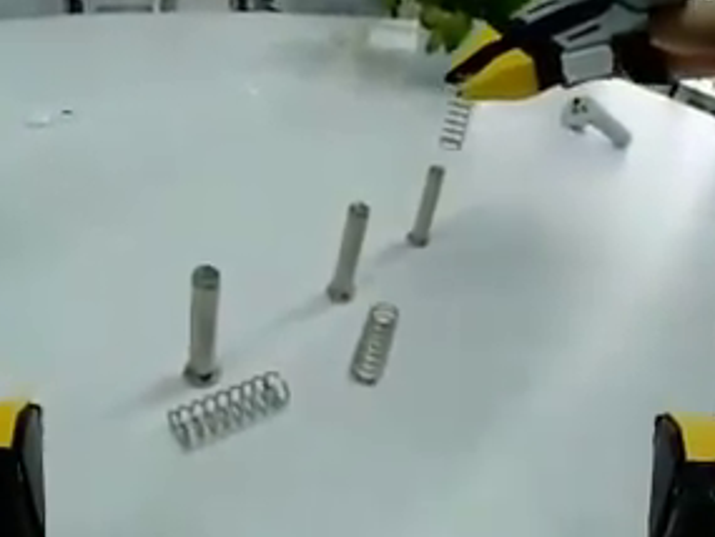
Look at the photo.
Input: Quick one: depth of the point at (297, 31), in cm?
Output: 110.7 cm or so.
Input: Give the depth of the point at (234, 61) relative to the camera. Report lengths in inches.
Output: 29.3 in, roughly.
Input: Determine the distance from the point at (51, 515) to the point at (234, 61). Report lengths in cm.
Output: Roughly 72.0 cm in a straight line.
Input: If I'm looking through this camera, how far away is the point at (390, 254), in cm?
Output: About 35.6 cm.
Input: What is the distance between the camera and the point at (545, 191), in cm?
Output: Around 50.6 cm.
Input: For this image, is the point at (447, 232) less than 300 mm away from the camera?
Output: No
